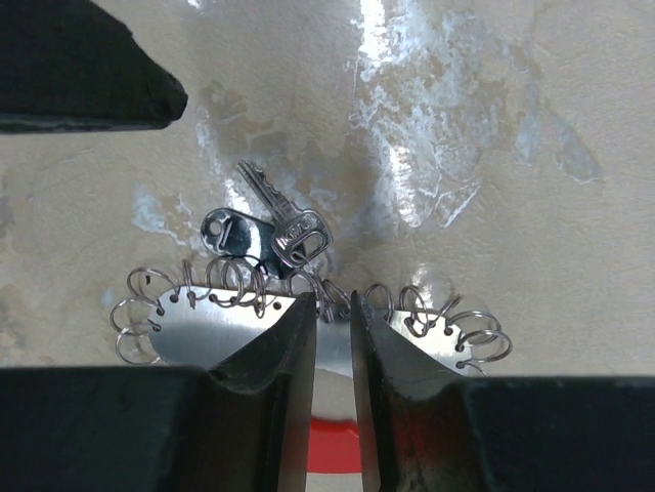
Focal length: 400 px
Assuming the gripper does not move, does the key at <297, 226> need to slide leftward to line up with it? Nope
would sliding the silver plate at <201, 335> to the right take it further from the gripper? Nope
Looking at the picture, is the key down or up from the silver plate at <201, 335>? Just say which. Up
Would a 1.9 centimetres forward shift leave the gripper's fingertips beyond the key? Nope
